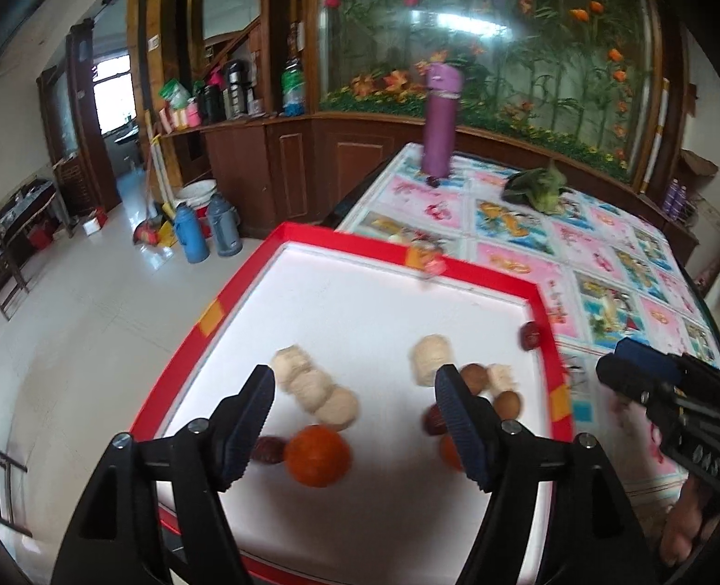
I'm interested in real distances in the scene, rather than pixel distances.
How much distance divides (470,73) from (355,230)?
124.8 cm

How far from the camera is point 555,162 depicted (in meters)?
1.004

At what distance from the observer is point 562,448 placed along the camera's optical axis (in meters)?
0.062

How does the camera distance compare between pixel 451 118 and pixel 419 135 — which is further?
pixel 419 135

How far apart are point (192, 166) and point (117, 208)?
1651 mm

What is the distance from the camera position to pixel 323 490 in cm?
12.9

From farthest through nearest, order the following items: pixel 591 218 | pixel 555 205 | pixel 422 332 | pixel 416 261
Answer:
1. pixel 591 218
2. pixel 555 205
3. pixel 416 261
4. pixel 422 332

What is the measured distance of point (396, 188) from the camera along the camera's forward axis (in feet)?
1.399

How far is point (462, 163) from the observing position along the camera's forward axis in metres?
0.577

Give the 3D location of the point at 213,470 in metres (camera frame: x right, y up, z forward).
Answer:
(-0.039, -0.047, 0.057)

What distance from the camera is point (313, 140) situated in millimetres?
1315

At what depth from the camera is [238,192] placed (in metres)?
1.457

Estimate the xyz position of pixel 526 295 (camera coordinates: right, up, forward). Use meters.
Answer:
(0.163, -0.002, 0.246)

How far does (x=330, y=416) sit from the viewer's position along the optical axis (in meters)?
0.149

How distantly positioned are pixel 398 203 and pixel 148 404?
14.87 inches

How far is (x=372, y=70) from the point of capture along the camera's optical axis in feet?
3.472

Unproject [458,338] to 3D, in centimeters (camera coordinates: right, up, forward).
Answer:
(8.0, -3.7, 21.9)

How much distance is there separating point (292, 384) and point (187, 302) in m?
1.382

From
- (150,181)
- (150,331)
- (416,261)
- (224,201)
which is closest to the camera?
(416,261)

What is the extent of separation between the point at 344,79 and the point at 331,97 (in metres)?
0.114

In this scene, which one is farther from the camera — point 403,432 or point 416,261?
point 416,261

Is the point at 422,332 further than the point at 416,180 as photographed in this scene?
No

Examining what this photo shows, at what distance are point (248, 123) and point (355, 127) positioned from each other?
0.527 m
